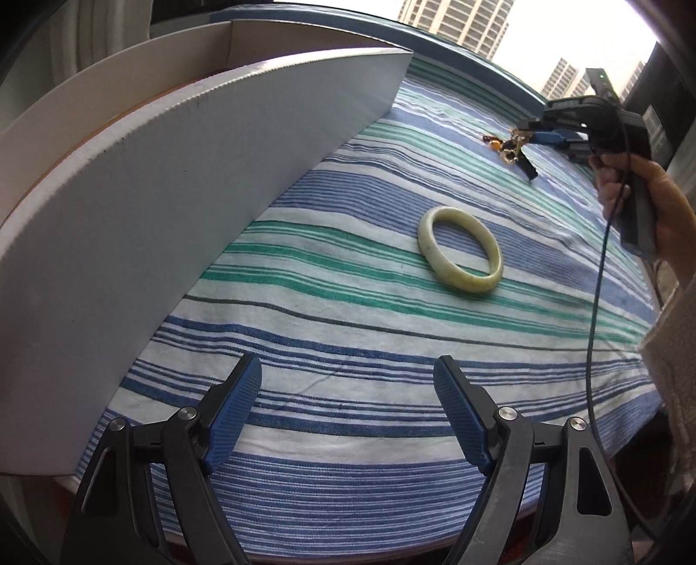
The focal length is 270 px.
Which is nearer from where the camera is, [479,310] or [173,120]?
[173,120]

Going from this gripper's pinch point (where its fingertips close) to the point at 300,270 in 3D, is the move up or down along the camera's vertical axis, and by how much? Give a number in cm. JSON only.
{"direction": "up", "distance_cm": 4.6}

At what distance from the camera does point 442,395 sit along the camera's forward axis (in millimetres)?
101

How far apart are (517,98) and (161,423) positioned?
33.73 inches

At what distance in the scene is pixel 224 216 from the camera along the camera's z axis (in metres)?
0.13

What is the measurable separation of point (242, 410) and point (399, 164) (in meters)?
0.24

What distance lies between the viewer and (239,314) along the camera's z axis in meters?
0.13

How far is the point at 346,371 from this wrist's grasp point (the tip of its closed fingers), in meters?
0.008

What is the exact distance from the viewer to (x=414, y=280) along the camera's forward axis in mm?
172

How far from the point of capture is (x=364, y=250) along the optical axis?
173 mm

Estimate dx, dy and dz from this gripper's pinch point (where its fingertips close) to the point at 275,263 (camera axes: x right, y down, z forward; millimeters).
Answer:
(-40, -50, 21)

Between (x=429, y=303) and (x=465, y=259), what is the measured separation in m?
0.06

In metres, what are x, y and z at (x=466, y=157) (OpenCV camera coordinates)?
(0.160, -0.174, 0.297)

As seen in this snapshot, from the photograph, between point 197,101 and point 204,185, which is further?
point 204,185

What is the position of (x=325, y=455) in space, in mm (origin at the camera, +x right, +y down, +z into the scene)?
(-9, 79, 109)

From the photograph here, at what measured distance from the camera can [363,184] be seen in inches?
8.01

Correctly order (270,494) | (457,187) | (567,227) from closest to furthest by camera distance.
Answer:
1. (270,494)
2. (457,187)
3. (567,227)

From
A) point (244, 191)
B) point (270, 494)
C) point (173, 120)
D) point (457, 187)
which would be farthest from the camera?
point (457, 187)

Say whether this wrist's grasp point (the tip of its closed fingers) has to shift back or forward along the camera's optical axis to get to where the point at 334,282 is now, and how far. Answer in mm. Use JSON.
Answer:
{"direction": "forward", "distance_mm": 25}

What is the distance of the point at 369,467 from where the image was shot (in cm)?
10.9

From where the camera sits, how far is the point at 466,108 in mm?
447

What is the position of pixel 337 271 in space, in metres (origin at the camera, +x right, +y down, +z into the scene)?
(-0.005, -0.010, 0.160)

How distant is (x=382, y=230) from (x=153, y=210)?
0.15 metres

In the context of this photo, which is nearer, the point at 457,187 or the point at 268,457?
the point at 268,457

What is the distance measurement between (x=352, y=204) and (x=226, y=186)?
0.10 meters

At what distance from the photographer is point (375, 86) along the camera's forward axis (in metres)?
0.21

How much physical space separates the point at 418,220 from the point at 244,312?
14.8 cm
